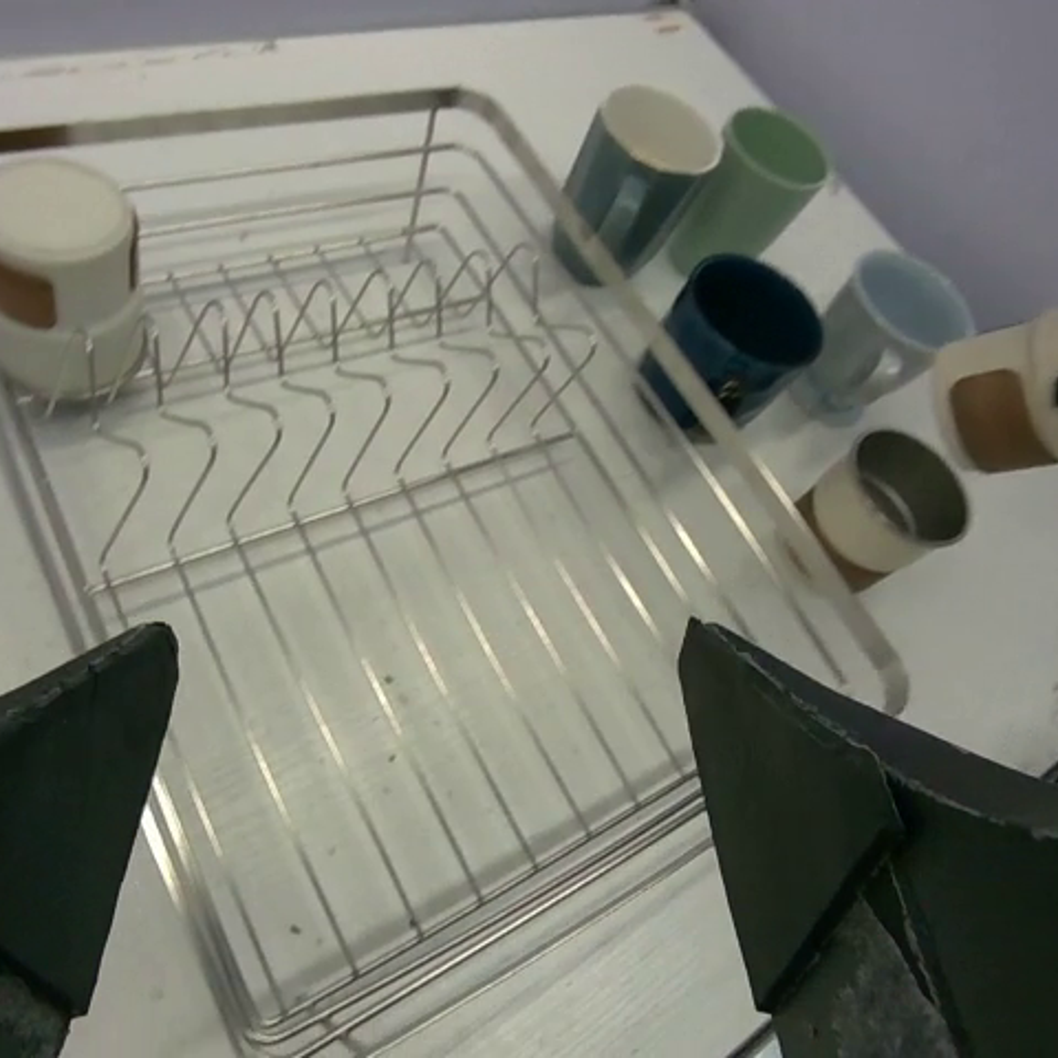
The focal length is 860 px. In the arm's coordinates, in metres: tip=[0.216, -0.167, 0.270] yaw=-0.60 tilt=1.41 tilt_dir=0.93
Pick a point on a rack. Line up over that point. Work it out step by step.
Rack: at (417, 523)
Where the gripper would land: (278, 909)
Gap right in the picture ≈ 0.052 m
Gap up in the picture ≈ 0.197 m
Picture right, in the arm's axes = (cos(yaw), sin(yaw)) = (cos(-0.60), sin(-0.60)) = (0.825, -0.565)
Picture up, in the arm's axes = (-sin(yaw), cos(yaw)) = (0.565, 0.825)
Move = gap right × picture right + gap up × picture up = 0.052 × (0.825, -0.565) + 0.197 × (0.565, 0.825) = (0.154, 0.133) m
Goal = tip + move = (0.216, -0.167) + (0.154, 0.133) = (0.370, -0.034) m
Length of the move = √(0.154² + 0.133²) = 0.203 m
Lined up before the move (within 0.02 m)? 0.203 ≥ 0.02, so no
